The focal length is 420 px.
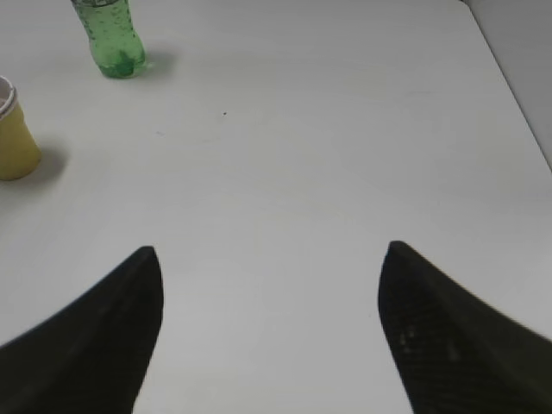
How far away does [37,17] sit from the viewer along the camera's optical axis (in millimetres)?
587

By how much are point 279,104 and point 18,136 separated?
0.262 metres

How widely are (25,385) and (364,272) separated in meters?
0.326

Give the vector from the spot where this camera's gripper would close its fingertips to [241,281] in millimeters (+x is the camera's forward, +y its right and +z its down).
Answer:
(238, -30, 51)

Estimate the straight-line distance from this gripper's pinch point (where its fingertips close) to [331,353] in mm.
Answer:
230

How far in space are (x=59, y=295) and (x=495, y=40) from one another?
55.8cm

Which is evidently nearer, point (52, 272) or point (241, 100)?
point (52, 272)

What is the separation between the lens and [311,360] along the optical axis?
0.322m

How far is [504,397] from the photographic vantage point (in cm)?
6.5

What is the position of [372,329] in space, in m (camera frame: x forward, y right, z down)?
(0.336, 0.074, 0.109)

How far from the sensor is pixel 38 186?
0.418m

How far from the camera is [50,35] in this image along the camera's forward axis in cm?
56.2

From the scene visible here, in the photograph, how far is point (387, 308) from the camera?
11.6 centimetres

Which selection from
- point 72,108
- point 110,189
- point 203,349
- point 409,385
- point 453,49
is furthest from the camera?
point 453,49

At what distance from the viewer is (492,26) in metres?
0.539

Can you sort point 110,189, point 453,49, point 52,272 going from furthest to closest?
point 453,49, point 110,189, point 52,272

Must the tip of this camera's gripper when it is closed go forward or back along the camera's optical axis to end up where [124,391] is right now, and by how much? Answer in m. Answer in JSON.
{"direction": "back", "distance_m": 0.029}

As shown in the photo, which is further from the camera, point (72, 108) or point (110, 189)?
point (72, 108)

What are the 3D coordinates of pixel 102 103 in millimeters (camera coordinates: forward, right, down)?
(487, -201, -100)

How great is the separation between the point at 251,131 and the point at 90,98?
0.194 meters

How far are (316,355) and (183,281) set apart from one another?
0.411ft

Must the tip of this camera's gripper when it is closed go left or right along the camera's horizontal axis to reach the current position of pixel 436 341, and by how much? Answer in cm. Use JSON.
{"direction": "right", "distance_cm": 3.4}

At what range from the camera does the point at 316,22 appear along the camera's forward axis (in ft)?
1.895

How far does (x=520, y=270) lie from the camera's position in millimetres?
365

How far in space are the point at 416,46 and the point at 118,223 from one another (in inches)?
16.49

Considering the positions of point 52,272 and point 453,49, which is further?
point 453,49

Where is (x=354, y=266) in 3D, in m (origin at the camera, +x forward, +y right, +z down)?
(0.367, 0.067, 0.065)
